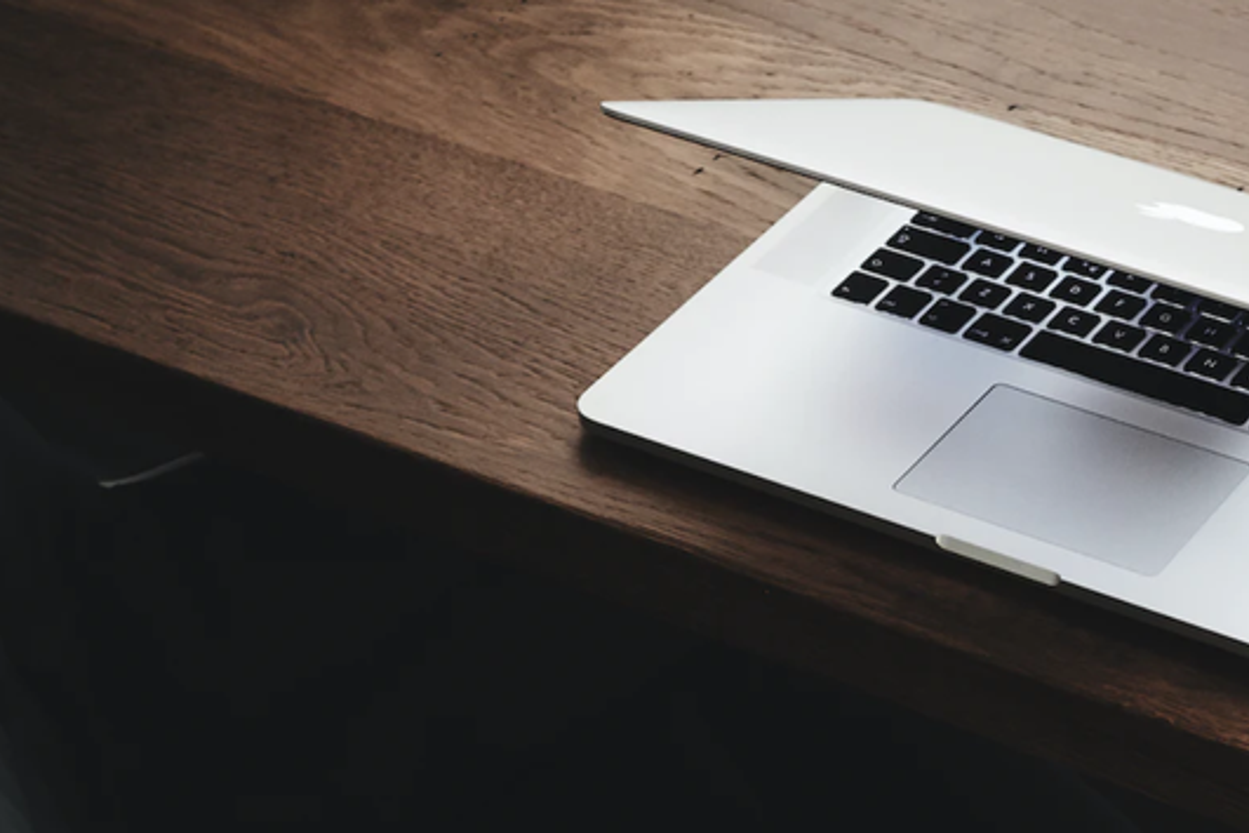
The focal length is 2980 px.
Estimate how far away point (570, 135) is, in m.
1.27
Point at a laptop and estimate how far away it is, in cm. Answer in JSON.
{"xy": [1165, 396], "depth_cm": 110.4}
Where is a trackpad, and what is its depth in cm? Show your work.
Position in the image: (1073, 478)
Opposite edges: (925, 452), (1226, 497)
Size in pixels = sqrt((1226 - 925)**2 + (497 - 452)**2) = 304 px
Physical size ~ 10.9 cm
Depth = focal length * physical size / size in pixels = 2980 * 10.9 / 304 = 106.8 cm
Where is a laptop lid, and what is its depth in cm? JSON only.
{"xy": [1205, 236], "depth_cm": 103.0}
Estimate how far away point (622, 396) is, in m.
1.11
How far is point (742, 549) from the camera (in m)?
1.07
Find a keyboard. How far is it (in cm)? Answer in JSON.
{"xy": [1214, 361], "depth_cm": 111.8}
